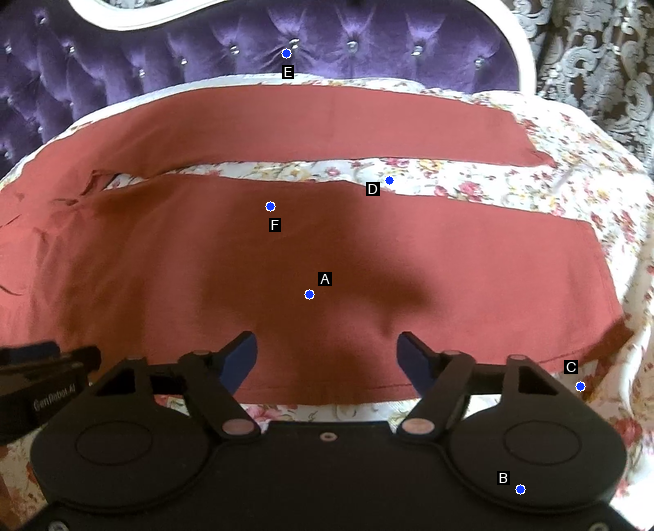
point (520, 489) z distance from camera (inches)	1.3
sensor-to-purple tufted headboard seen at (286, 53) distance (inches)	15.0
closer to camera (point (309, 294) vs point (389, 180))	point (309, 294)
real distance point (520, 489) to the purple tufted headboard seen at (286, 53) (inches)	20.3
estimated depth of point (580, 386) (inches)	6.1
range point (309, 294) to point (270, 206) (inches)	3.5
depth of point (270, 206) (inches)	9.6
